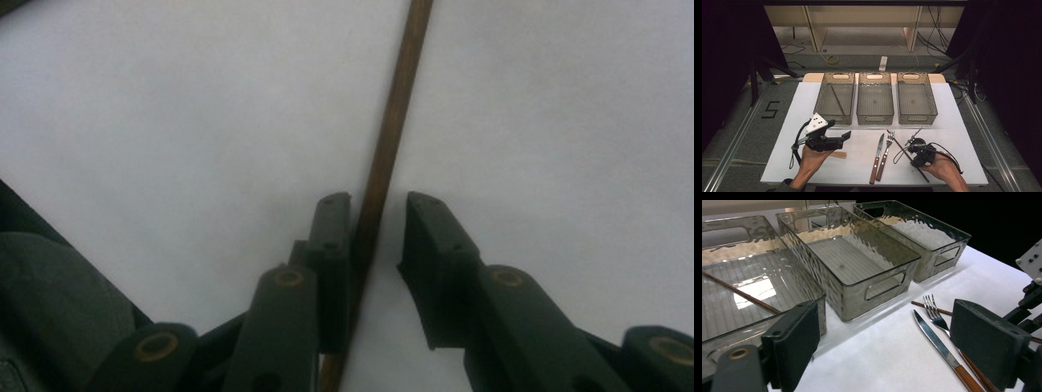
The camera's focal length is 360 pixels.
> Roughly how far is the chopstick near [394, 123] from the surface at [204, 221] in the actual scene? Tell me briefly.
6.7 centimetres or so.
> What's the camera's distance to the surface at [552, 349]? Tell me briefly.
Roughly 5.0 centimetres.
> Is the camera more than 5 centimetres away from the chopstick near [394, 123]?
Yes.
> Which is farther away in this picture, the surface at [454, 278] or the surface at [362, 60]? Tell me briefly.
The more distant is the surface at [362, 60].
> Depth to the surface at [204, 221], please. Tell me briefly.
About 11.4 centimetres.
